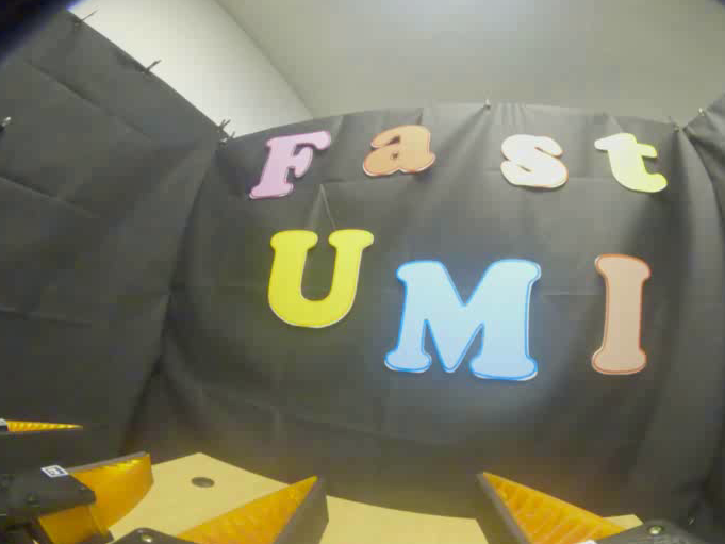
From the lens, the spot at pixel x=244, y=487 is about 57.1 cm away.
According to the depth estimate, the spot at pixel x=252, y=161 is 137.0 cm from the camera.
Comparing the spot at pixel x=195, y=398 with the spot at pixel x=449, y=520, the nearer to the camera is the spot at pixel x=449, y=520.
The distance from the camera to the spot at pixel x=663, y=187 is 75.8 cm.
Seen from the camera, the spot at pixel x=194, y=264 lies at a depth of 117.4 cm.
